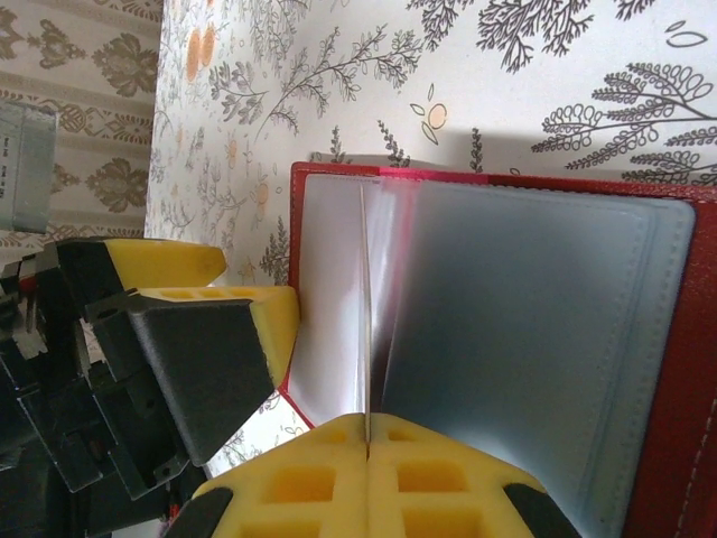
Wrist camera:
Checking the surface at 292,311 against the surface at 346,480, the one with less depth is the surface at 346,480.
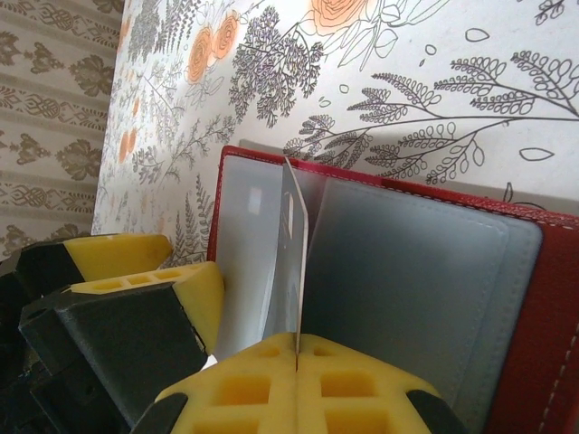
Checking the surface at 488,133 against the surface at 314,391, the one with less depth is the surface at 314,391.
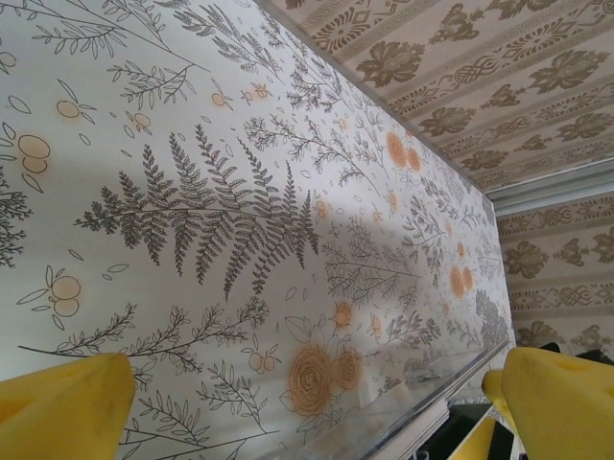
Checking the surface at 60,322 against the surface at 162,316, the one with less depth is the surface at 60,322.
